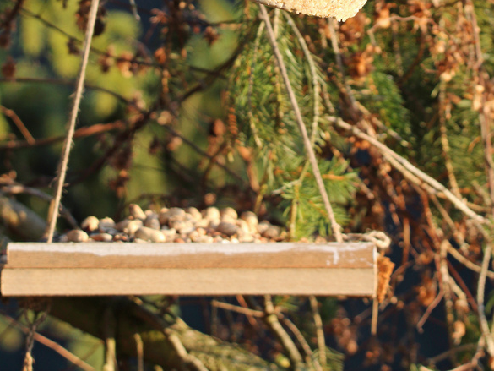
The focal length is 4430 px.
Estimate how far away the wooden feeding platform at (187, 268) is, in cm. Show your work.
Endpoints: (1, 268), (376, 268)
True size ≈ 20.4 cm
Size in the image = 376 − 1 = 375 px
Depth = focal length × true size / size in the image = 4430 × 20.4 / 375 = 241.0 cm
